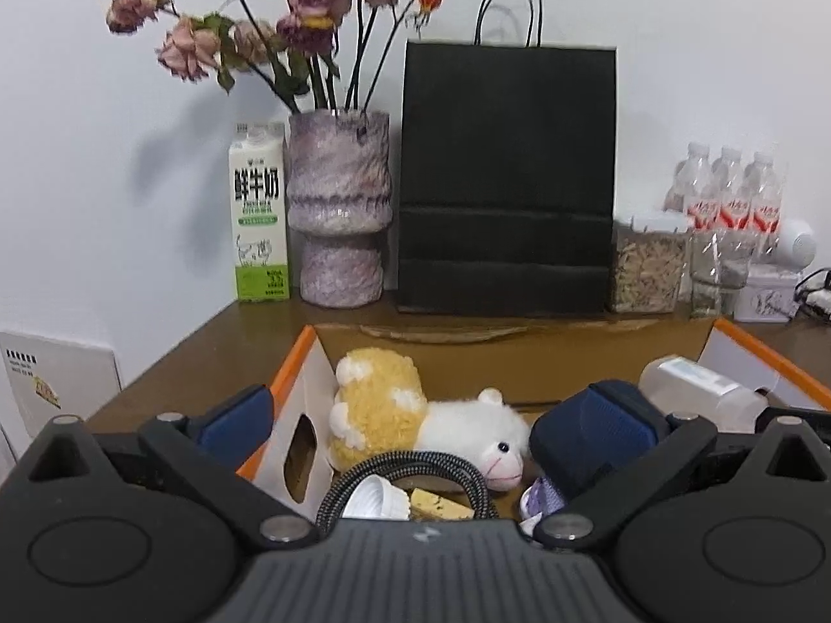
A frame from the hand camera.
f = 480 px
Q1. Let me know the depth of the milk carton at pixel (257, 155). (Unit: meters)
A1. Around 0.58 m.

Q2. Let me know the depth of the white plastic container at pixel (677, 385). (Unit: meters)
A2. Around 0.27 m.

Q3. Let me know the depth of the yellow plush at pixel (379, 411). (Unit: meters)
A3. Around 0.26 m.

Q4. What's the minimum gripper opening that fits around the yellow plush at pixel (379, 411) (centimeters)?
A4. It measures about 6 cm.

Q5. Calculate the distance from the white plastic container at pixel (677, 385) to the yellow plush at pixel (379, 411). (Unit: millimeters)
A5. The distance is about 186 mm.

